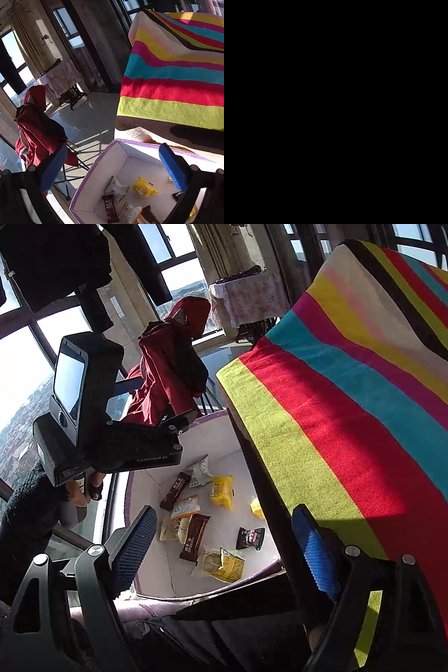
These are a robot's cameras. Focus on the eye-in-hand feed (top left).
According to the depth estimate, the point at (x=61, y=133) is 622 mm from the camera.
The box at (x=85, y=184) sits 237 mm from the camera.
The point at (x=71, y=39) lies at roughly 1402 mm from the camera.
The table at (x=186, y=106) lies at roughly 136 mm from the camera.
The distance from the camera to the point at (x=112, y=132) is 1124 mm.
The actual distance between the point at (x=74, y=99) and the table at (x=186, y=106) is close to 1878 mm.
